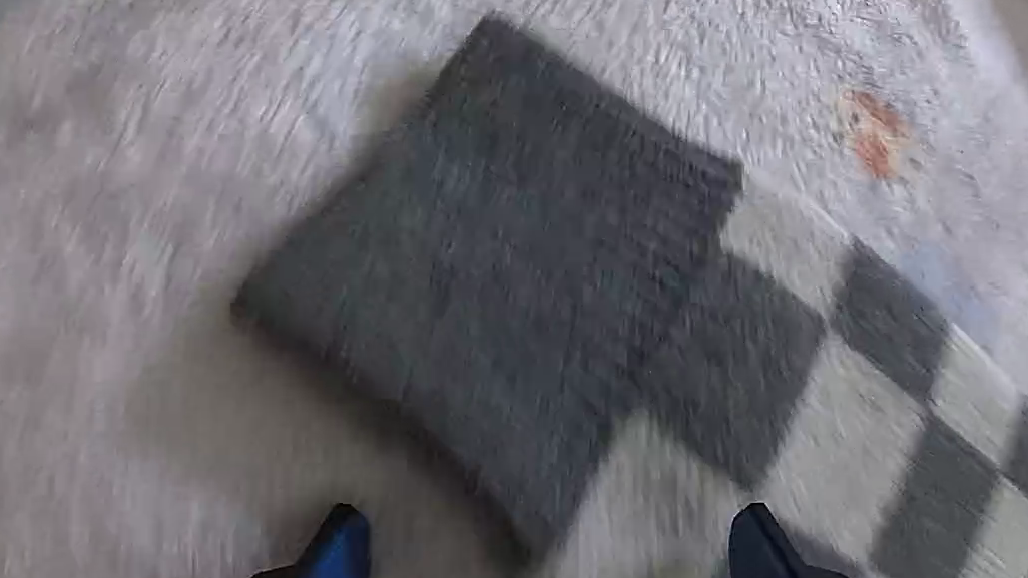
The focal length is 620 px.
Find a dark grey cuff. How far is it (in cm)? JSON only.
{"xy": [526, 235], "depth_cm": 11.6}
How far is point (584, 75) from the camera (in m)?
0.128
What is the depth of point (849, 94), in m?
0.160
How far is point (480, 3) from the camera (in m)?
0.126
